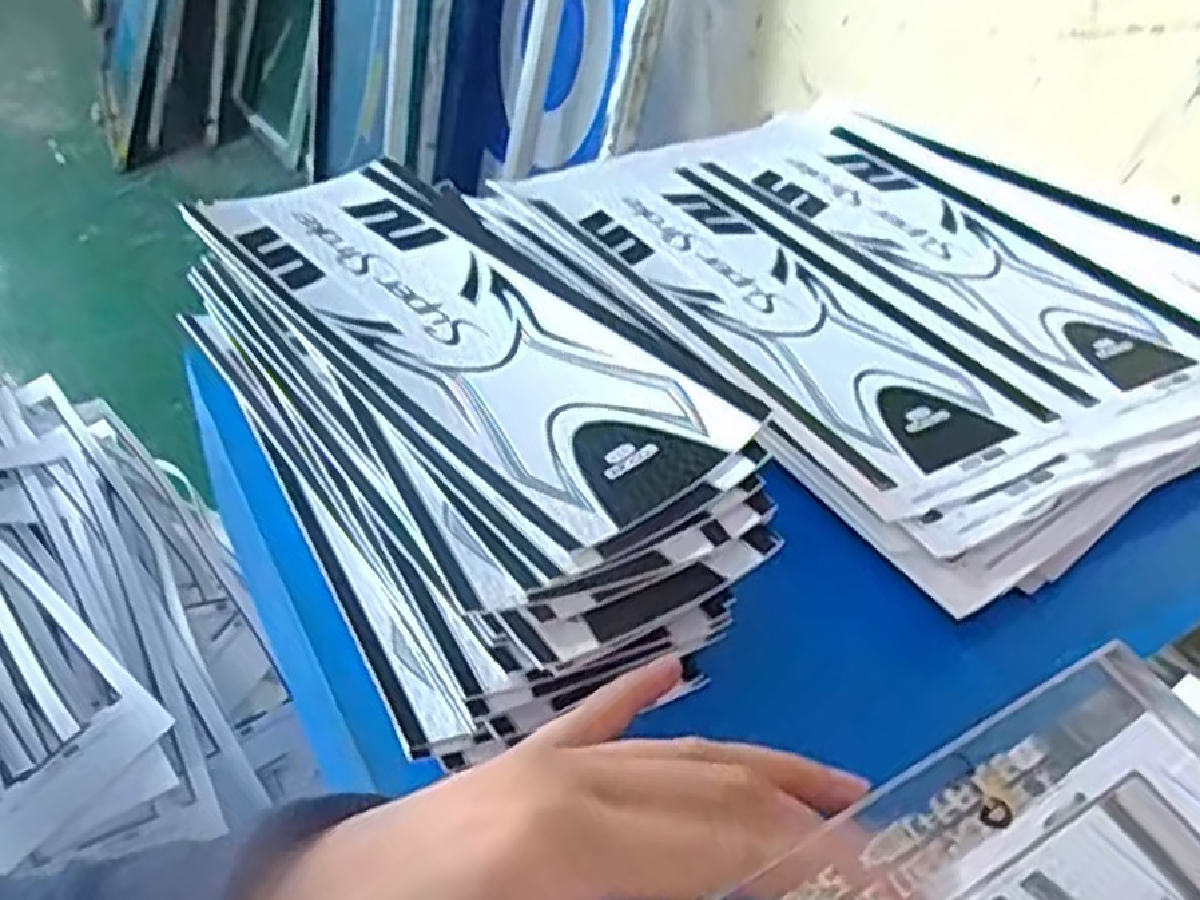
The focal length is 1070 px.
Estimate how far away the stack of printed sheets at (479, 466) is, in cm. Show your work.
Endpoints: (209, 203), (499, 753)
Actual span ≈ 24.4 cm
Span in the image = sqrt((499 - 209)^2 + (753 - 203)^2) = 622 px
Depth = focal length * actual span / span in the image = 1070 * 24.4 / 622 = 42.0 cm
